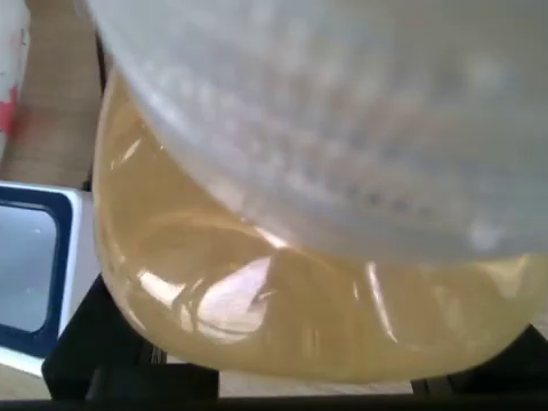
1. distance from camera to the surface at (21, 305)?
About 18.9 centimeters
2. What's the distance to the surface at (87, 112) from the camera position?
About 28.6 centimeters
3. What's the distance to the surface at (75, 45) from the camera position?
About 30.8 centimeters
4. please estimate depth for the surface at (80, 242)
About 18.8 centimeters
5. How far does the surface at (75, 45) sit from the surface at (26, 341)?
About 25.0 centimeters
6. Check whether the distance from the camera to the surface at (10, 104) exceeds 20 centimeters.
Yes
